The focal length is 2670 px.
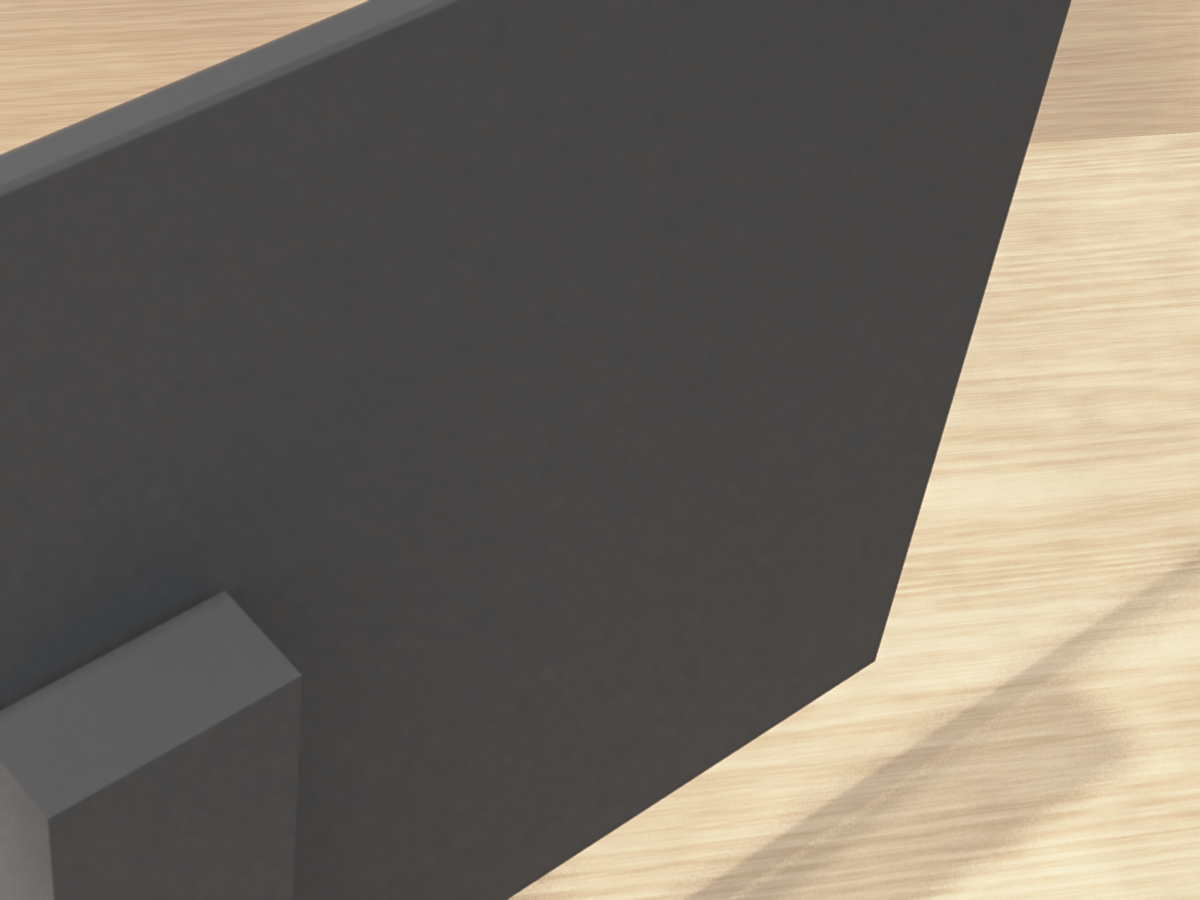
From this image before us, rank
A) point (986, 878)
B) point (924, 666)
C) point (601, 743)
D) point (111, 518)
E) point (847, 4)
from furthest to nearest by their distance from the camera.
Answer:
1. point (924, 666)
2. point (986, 878)
3. point (601, 743)
4. point (847, 4)
5. point (111, 518)

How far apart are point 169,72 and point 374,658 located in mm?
1462

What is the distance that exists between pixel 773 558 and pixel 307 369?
0.22m

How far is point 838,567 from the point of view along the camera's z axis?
70.3cm

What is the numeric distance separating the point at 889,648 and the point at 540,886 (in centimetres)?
15.2

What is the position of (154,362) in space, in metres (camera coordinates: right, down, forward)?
(-0.076, -0.015, 0.453)

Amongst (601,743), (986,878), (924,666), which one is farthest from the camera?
(924,666)

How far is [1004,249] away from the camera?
3.348 ft

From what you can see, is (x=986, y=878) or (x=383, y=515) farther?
(x=986, y=878)

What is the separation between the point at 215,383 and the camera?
46.8 cm

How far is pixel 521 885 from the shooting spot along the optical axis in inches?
27.42

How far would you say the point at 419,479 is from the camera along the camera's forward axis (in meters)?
0.53

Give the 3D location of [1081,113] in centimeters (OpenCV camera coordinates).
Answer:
(37.0, -25.9, 205.1)

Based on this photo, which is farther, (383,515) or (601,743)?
(601,743)

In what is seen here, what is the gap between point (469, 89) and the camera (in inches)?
18.23

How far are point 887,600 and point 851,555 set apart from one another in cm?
4.2

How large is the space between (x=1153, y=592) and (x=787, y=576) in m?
0.27

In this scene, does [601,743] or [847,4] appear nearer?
[847,4]

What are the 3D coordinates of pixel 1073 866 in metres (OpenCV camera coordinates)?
(0.147, 0.130, 0.830)

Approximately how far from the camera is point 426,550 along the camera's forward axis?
55.4 centimetres

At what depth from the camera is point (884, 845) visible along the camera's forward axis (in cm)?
82.7

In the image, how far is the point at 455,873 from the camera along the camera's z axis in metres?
0.66

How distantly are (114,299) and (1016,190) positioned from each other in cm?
66.0
